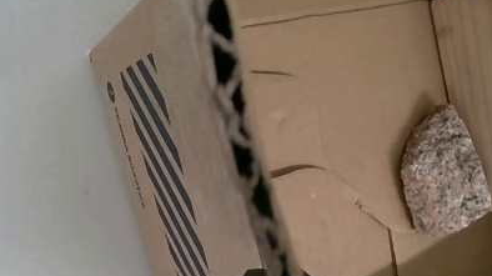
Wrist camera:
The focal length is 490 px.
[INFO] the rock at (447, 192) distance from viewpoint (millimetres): 257
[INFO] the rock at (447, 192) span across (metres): 0.040
